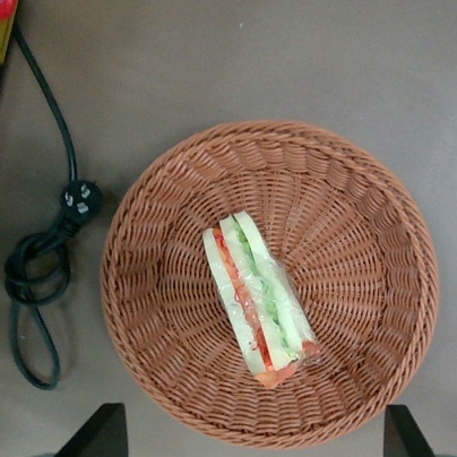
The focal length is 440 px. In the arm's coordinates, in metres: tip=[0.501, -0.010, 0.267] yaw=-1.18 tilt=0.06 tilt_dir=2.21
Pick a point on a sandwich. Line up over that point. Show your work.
Sandwich: pixel (257, 311)
Where the gripper would land: (288, 296)
Gap right in the picture ≈ -0.023 m
Gap up in the picture ≈ -0.009 m
Picture right, in the arm's axes = (cos(yaw), sin(yaw)) = (cos(-1.18), sin(-1.18)) = (0.381, -0.925)
Picture up, in the arm's axes = (-sin(yaw), cos(yaw)) = (0.925, 0.381)
Move = gap right · picture right + gap up · picture up = -0.023 · (0.381, -0.925) + (-0.009) · (0.925, 0.381) = (-0.017, 0.018) m
Target = tip + move = (0.501, -0.010) + (-0.017, 0.018) = (0.484, 0.008) m
Distance to move = √((-0.017)² + 0.018²) = 0.025 m
Lined up before the move (within 0.02 m)? 0.025 ≥ 0.02, so no
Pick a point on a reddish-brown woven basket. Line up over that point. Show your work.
Reddish-brown woven basket: pixel (356, 220)
Where the gripper would land: (288, 296)
Gap right in the picture ≈ 0.059 m
Gap up in the picture ≈ 0.054 m
Picture right, in the arm's axes = (cos(yaw), sin(yaw)) = (cos(-1.18), sin(-1.18)) = (0.381, -0.925)
Picture up, in the arm's axes = (-sin(yaw), cos(yaw)) = (0.925, 0.381)
Move = gap right · picture right + gap up · picture up = 0.059 · (0.381, -0.925) + 0.054 · (0.925, 0.381) = (0.072, -0.034) m
Target = tip + move = (0.501, -0.010) + (0.072, -0.034) = (0.573, -0.044) m
Distance to move = √(0.072² + (-0.034)²) = 0.080 m
Lined up before the move (within 0.02 m)? 0.080 ≥ 0.02, so no
